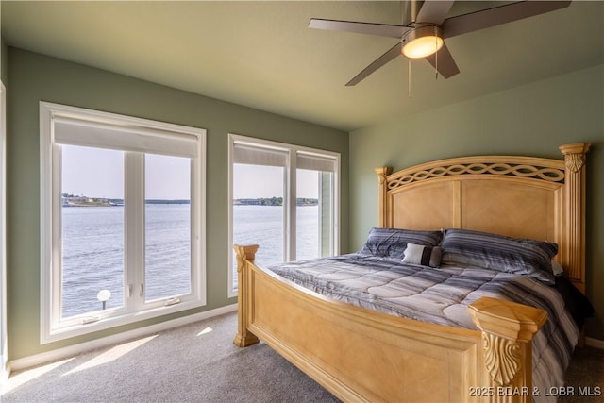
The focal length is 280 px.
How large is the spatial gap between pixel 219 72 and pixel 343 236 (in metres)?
2.98

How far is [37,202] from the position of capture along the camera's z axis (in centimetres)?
221

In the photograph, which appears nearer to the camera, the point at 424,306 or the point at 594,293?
the point at 424,306

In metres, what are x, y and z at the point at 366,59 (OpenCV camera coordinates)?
(0.54, -1.19, 2.33)

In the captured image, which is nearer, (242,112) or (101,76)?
(101,76)

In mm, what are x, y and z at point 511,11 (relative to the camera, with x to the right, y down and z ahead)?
(995, -903, 1321)

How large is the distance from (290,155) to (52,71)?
2.52 m

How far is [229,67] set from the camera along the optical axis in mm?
2477

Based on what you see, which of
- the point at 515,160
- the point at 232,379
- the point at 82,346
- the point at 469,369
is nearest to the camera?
the point at 469,369

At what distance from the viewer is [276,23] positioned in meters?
1.87

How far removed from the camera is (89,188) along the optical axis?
8.28 ft

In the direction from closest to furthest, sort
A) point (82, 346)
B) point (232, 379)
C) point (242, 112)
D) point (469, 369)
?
point (469, 369) → point (232, 379) → point (82, 346) → point (242, 112)

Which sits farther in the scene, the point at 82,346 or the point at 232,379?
the point at 82,346

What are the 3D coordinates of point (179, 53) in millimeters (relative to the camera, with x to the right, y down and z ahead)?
(-988, -1198, 2244)

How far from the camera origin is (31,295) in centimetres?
220

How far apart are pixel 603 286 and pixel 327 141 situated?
340 cm

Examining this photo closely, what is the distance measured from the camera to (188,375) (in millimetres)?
2068

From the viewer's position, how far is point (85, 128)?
2.46 meters

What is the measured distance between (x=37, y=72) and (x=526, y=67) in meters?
4.12

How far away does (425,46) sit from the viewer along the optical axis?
1620 millimetres

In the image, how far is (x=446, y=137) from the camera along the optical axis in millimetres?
3432

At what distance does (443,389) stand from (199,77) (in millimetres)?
2945

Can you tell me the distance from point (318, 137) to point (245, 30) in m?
2.40
